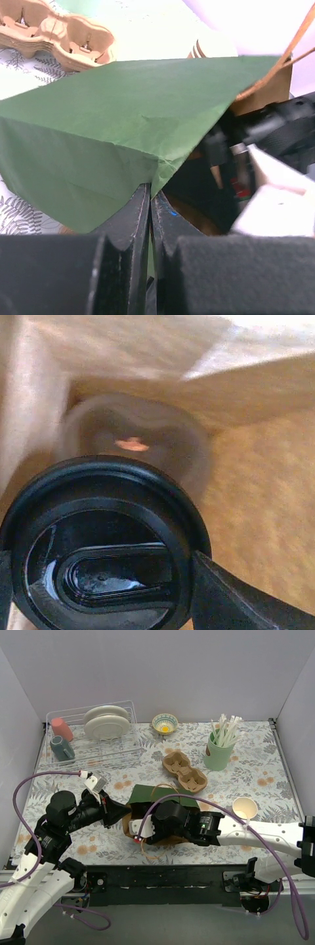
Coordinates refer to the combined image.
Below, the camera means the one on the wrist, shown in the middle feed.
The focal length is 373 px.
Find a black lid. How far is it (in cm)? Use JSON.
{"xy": [113, 484], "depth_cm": 13.3}
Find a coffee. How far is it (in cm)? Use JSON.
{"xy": [100, 565], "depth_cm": 13.8}
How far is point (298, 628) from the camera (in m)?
0.074
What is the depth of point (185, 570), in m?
0.132
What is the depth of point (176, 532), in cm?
13.0
